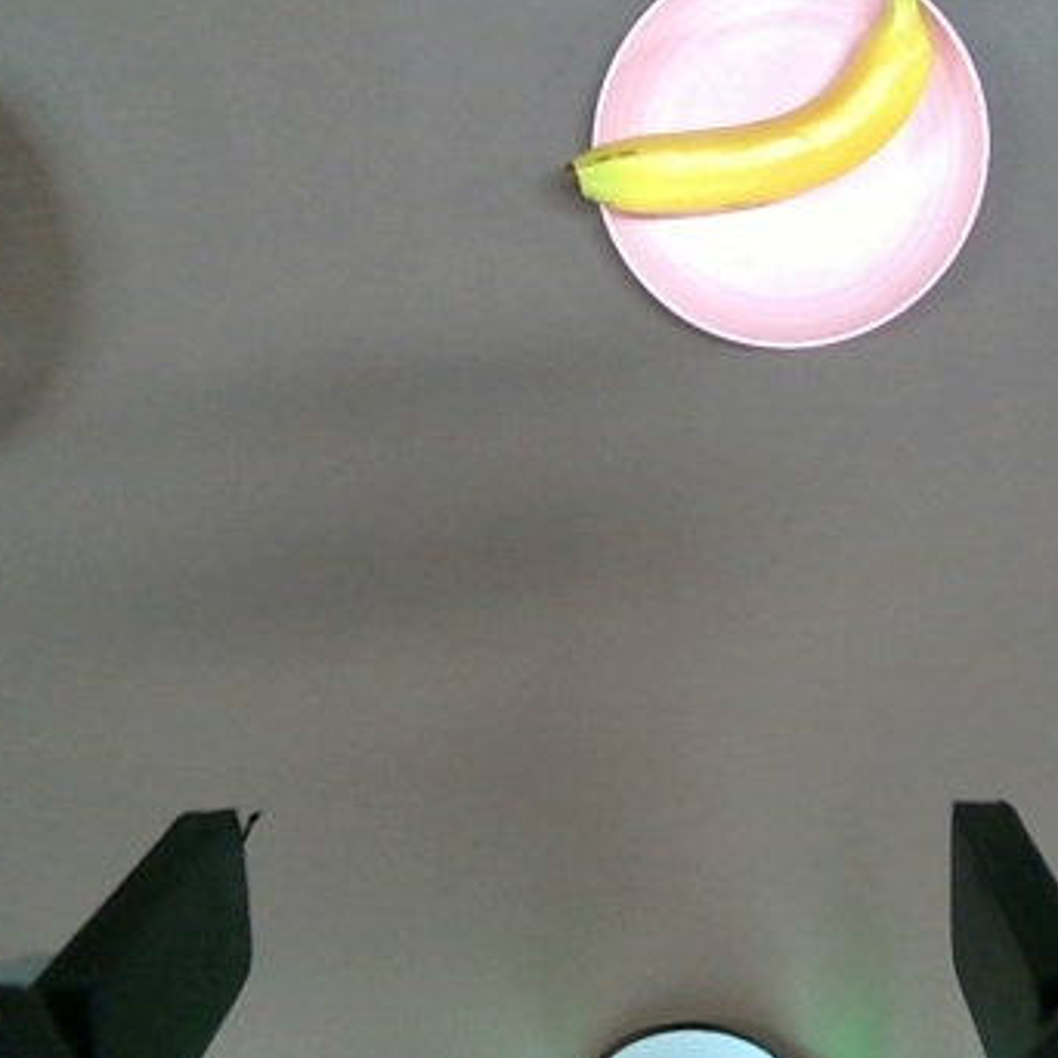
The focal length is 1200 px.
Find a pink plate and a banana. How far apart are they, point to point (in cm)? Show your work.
Pink plate: at (750, 32), depth ≈ 60.2 cm
Banana: at (688, 171), depth ≈ 56.5 cm
Gap across the image ≈ 8.3 cm
Depth gap = 60.2 - 56.5 = 3.7 cm
Straight-line distance = √(gap across the image² + depth gap²) = √(8.3² + 3.7²) = 9.1 cm
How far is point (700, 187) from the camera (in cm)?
56.8
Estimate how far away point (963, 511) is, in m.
0.658
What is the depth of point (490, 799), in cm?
69.3
